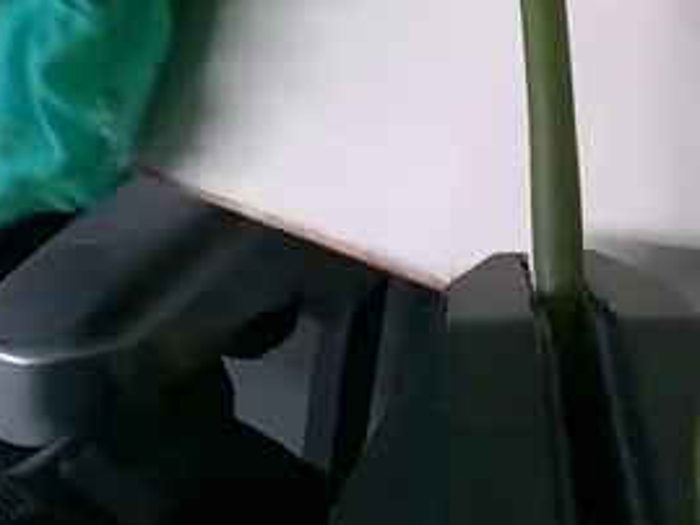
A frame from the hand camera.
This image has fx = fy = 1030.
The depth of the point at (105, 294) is 0.385 m.
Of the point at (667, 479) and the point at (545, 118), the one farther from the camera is the point at (545, 118).
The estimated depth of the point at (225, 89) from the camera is 0.156 m.
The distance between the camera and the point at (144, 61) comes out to 0.152 m.
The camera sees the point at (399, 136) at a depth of 0.134 m.
